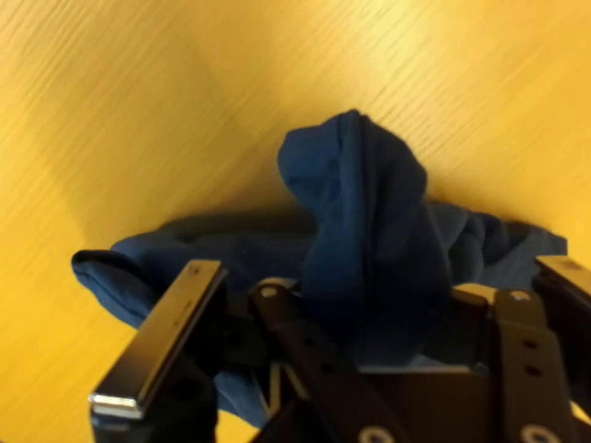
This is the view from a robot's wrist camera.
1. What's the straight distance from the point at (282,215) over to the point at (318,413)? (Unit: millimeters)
231 millimeters
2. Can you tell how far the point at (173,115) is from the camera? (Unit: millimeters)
272 millimeters
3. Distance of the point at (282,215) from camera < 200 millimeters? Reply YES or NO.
NO
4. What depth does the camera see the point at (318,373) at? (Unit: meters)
0.09 meters
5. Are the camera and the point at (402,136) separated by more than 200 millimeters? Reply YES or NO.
YES
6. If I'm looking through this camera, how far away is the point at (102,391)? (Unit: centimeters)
8 centimeters
